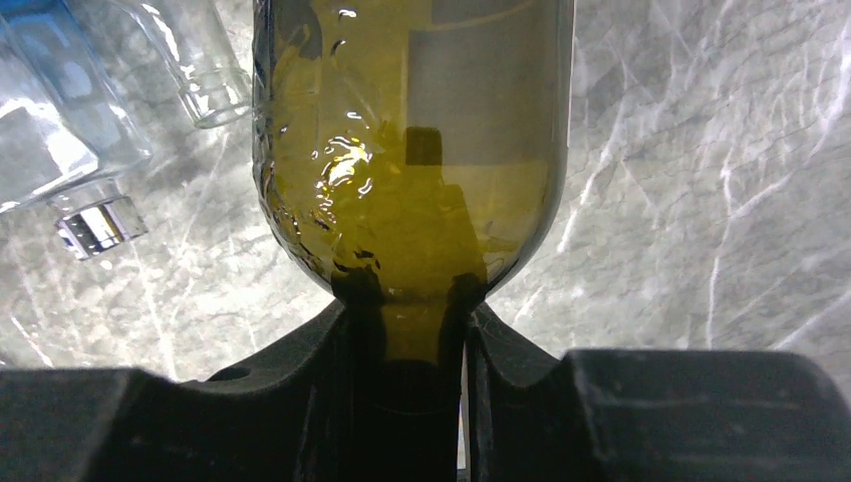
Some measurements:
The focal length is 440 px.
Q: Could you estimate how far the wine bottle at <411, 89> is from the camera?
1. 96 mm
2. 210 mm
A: 1. 96 mm
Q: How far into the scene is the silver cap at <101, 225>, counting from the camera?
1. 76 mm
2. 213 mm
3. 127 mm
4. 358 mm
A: 2. 213 mm
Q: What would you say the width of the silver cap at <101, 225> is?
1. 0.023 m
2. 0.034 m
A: 1. 0.023 m
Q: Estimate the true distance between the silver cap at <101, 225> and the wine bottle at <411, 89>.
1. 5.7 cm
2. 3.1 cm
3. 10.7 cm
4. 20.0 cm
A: 4. 20.0 cm
